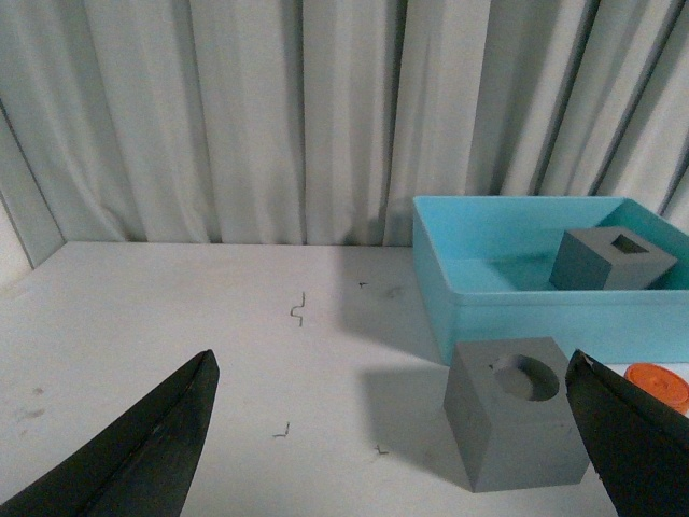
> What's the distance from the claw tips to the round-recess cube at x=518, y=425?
24.6 centimetres
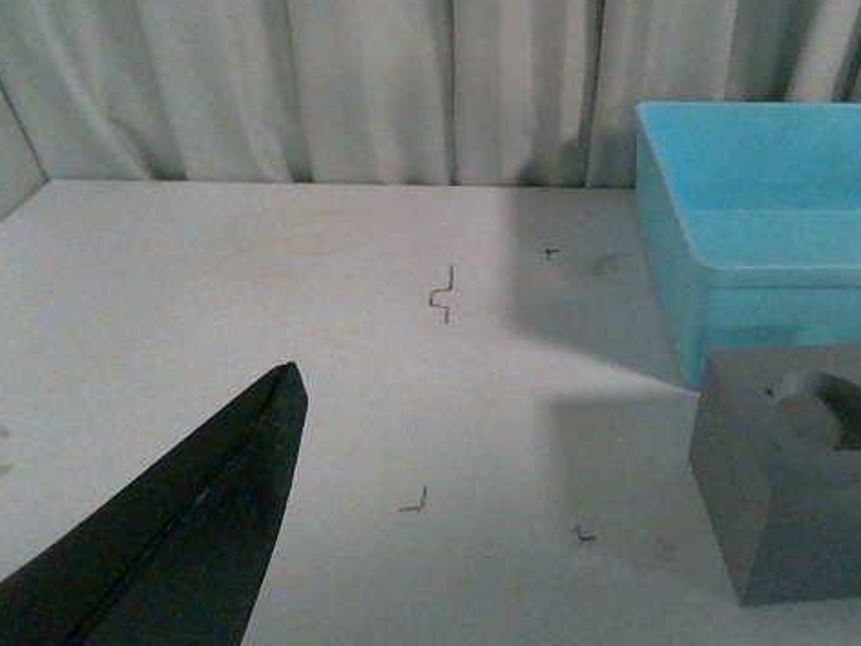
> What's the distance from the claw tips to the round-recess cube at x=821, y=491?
24.6 centimetres
